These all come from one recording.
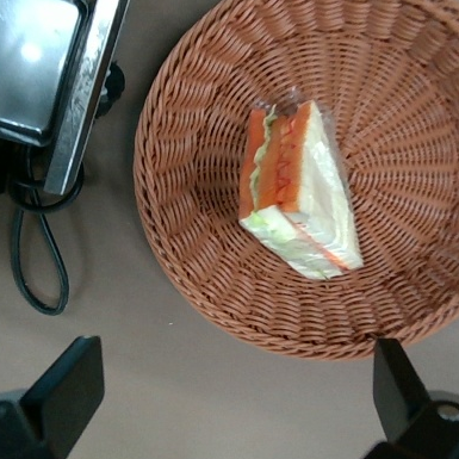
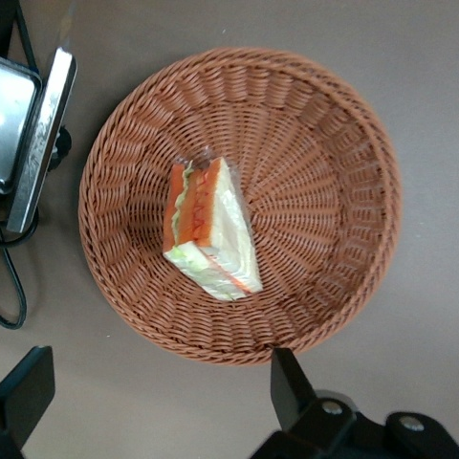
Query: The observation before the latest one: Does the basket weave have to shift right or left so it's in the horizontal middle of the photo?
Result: Left.
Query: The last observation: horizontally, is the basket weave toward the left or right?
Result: Right.
